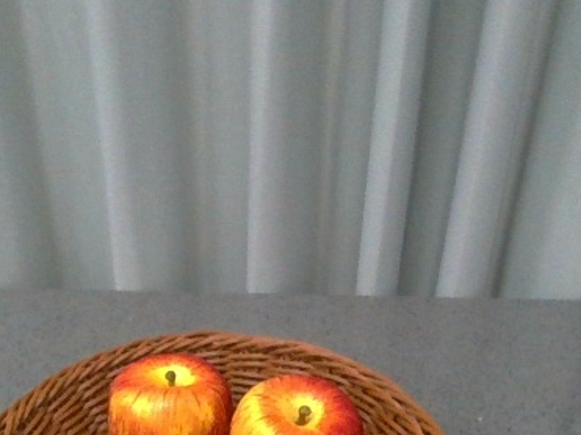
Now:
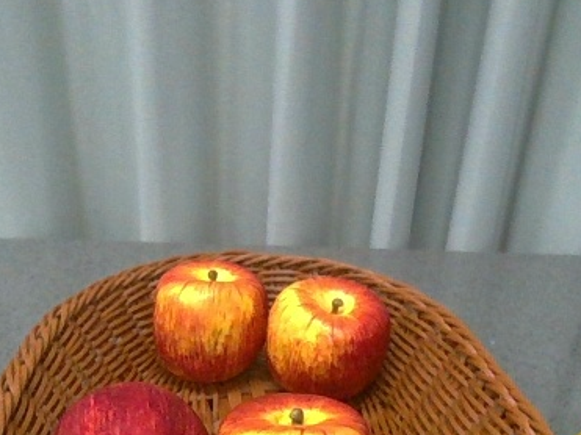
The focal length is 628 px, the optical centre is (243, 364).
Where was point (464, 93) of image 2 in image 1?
[452, 134]
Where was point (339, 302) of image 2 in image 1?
[306, 410]
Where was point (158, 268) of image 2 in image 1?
[117, 357]
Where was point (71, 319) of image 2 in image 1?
[17, 429]
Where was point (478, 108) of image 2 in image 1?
[467, 152]
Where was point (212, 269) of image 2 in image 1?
[170, 368]
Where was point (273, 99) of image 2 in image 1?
[249, 145]
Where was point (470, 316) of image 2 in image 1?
[457, 383]
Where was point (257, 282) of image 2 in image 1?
[219, 382]
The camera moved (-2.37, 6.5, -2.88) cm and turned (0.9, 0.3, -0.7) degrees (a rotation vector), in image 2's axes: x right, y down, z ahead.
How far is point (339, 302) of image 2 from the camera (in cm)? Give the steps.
Same point in image 1: (306, 410)
Lens distortion: small
Without the rotation = (306, 410) rotated by (-0.9, -0.3, 0.7) degrees = (302, 421)
Parallax in y = 421 - 302 = 119 px
Pixels from centre = 421 - 364 = 57 px
Depth = (focal length * move down - pixels from centre * move ahead) / parallax = (628 * 6.5 - 57 * (-2.88)) / 119 = (4082 - (-164.16)) / 119 = 4246.16 / 119 = 35.7 cm
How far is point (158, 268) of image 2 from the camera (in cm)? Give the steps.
Same point in image 1: (117, 357)
Lens distortion: small
Without the rotation = (117, 357) rotated by (-0.9, -0.3, 0.7) degrees = (114, 365)
Parallax in y = 365 - 268 = 97 px
Pixels from centre = 365 - 364 = 1 px
Depth = (focal length * move down - pixels from centre * move ahead) / parallax = (628 * 6.5 - 1 * (-2.88)) / 97 = (4082 - (-2.88)) / 97 = 4084.88 / 97 = 42.1 cm
